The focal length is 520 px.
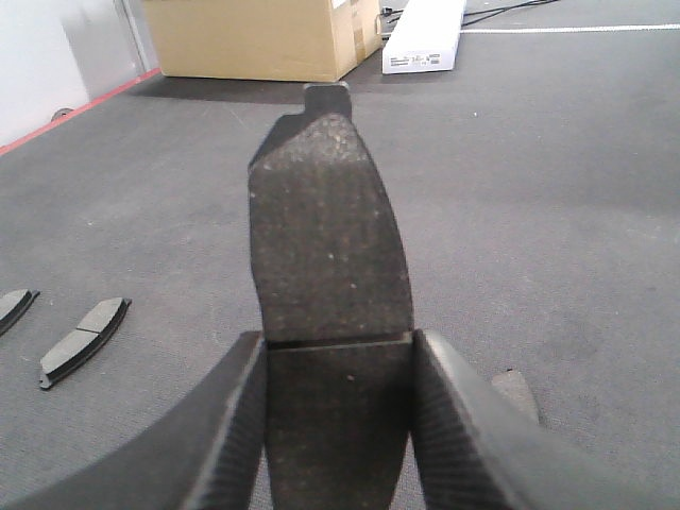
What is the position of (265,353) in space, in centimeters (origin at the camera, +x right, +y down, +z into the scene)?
(-1.6, 2.5, 11.6)

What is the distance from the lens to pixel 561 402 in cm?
38.6

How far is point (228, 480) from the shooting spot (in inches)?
3.06

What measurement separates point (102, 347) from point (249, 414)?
0.454m

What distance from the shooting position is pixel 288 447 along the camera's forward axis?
12.2 cm

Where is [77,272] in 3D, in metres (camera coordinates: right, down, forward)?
(-0.301, 0.039, 0.606)

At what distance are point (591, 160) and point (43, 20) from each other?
1053mm

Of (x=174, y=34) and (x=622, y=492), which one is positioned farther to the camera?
(x=174, y=34)

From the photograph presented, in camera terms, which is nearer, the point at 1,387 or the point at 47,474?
the point at 47,474

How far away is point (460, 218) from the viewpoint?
60.1 centimetres

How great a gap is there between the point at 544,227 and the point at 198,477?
1.818ft

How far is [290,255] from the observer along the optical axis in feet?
0.382

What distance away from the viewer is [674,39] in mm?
1018

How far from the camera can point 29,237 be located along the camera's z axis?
2.258 feet

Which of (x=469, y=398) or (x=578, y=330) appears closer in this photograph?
(x=469, y=398)

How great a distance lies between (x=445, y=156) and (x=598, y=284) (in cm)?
30.8

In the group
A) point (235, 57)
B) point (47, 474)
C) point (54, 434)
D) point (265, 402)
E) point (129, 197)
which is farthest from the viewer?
point (235, 57)

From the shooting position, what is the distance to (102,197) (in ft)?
2.496

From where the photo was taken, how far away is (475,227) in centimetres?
58.2

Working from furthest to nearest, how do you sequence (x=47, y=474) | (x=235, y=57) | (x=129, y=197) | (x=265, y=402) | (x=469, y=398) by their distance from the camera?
(x=235, y=57) → (x=129, y=197) → (x=47, y=474) → (x=265, y=402) → (x=469, y=398)

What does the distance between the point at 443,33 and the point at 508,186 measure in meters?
0.555

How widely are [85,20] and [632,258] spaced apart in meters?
1.173

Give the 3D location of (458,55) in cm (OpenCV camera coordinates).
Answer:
(25.0, -38.4, 110.2)
